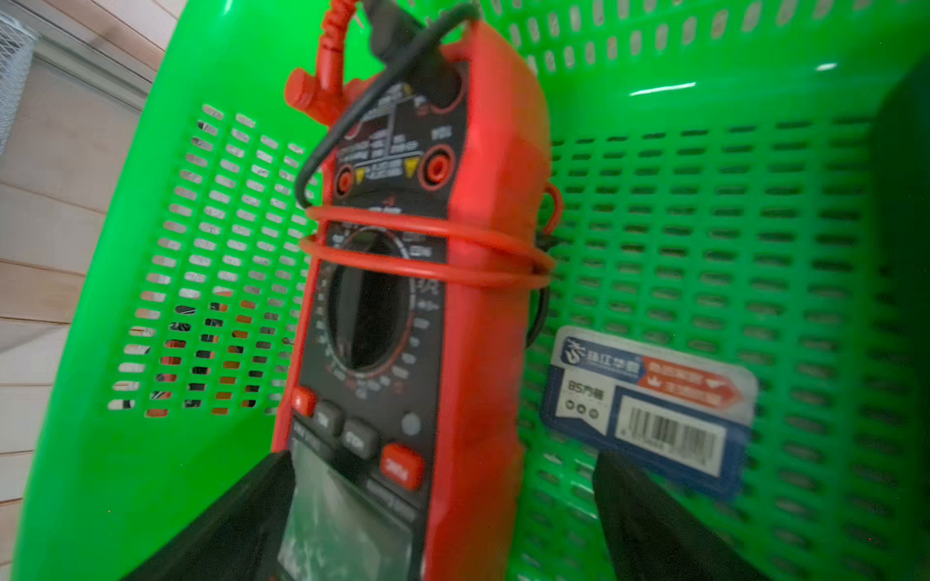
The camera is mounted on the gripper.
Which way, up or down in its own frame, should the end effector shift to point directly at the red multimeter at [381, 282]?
Up.

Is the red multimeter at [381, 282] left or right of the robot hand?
Left.

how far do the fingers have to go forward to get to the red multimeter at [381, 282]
0.017 m.

